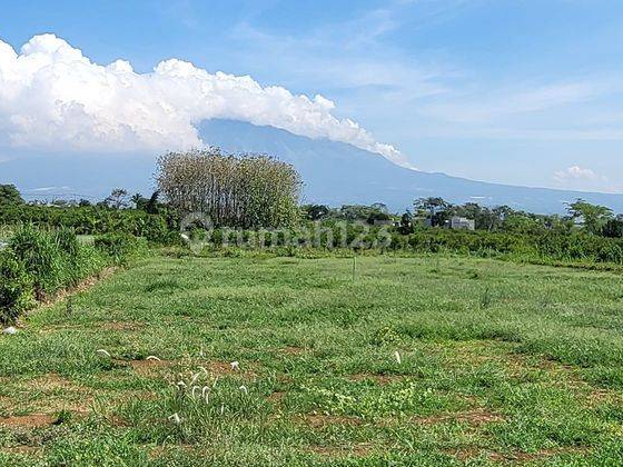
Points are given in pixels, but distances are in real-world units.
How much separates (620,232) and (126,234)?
2476cm

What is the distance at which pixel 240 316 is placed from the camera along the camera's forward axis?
1125 centimetres

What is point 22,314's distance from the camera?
1064 cm

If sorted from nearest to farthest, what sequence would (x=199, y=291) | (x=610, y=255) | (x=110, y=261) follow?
1. (x=199, y=291)
2. (x=110, y=261)
3. (x=610, y=255)

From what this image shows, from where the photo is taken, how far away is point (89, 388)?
664 centimetres

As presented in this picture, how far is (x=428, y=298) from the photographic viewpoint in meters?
13.6

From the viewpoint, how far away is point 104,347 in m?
8.56

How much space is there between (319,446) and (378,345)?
3.97 metres

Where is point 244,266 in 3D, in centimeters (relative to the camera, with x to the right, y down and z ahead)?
(-228, 111, 2259)

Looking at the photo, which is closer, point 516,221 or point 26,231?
point 26,231

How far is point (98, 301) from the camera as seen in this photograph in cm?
1290

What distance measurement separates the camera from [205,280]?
16.9 m

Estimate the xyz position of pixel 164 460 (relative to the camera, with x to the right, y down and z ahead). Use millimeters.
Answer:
(-992, 1531, 4481)

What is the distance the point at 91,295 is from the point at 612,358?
10096 mm

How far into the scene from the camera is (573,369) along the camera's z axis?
25.6 feet

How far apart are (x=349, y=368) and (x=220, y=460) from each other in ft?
10.7

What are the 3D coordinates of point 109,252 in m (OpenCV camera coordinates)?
(-6.47, 0.62, 21.27)

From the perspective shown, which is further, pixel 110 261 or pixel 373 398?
pixel 110 261

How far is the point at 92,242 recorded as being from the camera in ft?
72.0

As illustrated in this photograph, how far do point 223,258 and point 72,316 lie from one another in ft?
50.2

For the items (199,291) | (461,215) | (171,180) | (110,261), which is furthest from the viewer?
(461,215)

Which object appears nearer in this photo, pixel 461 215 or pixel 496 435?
pixel 496 435

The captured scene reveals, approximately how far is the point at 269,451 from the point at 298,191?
34040 mm
